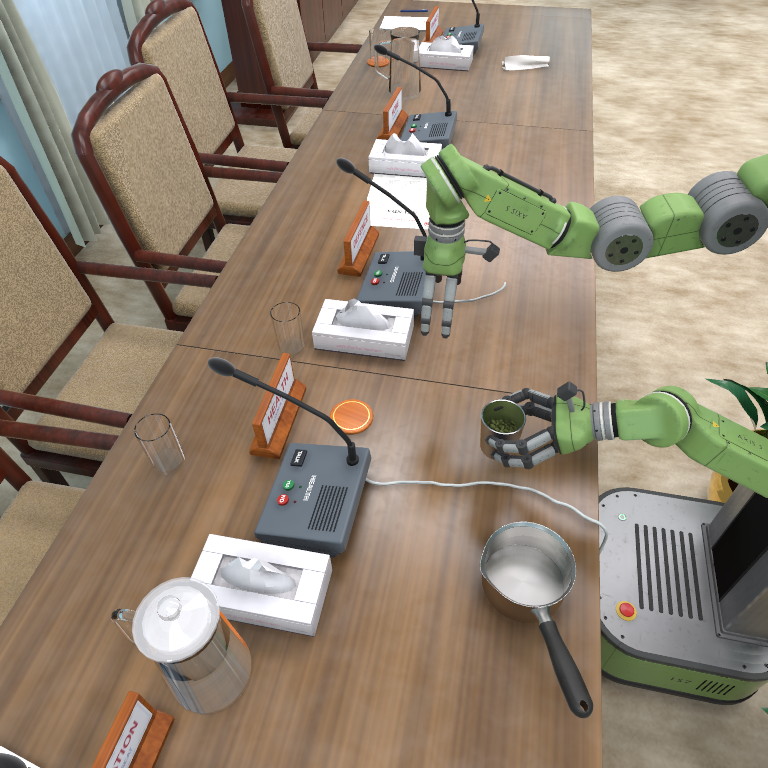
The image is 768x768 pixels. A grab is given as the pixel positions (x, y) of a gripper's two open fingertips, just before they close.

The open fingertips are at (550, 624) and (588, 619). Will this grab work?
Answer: No

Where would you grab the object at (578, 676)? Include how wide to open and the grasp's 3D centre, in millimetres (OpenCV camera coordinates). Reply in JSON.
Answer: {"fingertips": [[532, 642], [561, 629]], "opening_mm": 48, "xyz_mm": [233, 359, 889]}

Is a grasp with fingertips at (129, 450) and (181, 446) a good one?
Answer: Yes

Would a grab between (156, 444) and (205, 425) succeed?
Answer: No

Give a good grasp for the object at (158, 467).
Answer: [[135, 456], [185, 435]]

